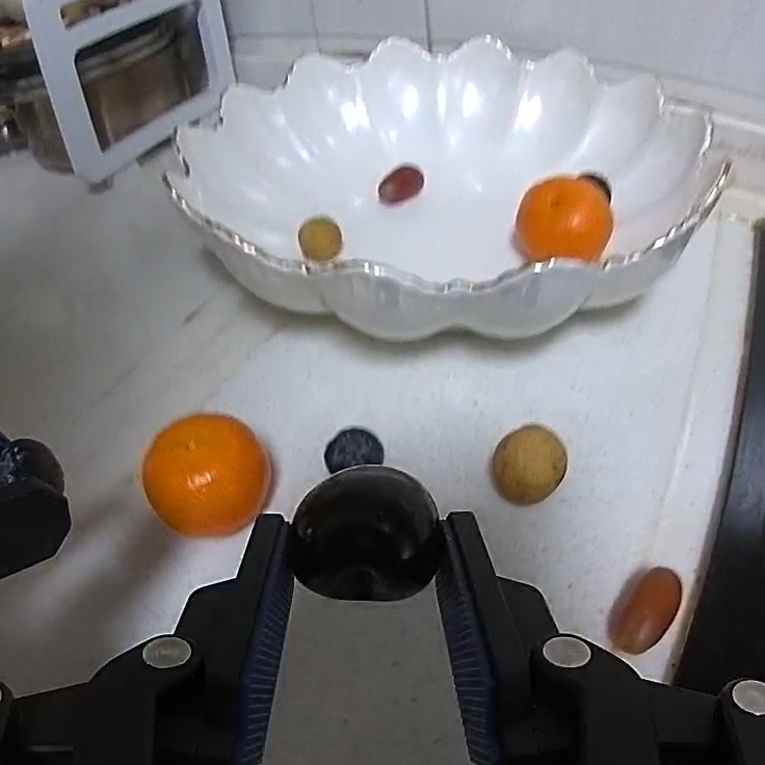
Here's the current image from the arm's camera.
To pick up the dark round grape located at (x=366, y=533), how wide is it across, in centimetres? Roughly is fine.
3
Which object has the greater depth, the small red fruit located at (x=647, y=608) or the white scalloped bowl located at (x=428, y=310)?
white scalloped bowl
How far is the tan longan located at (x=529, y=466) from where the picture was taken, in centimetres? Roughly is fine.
21
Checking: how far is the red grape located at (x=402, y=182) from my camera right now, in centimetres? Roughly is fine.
36
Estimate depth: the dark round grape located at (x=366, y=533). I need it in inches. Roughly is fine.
4
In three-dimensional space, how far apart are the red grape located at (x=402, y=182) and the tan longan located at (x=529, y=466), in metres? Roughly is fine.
0.21
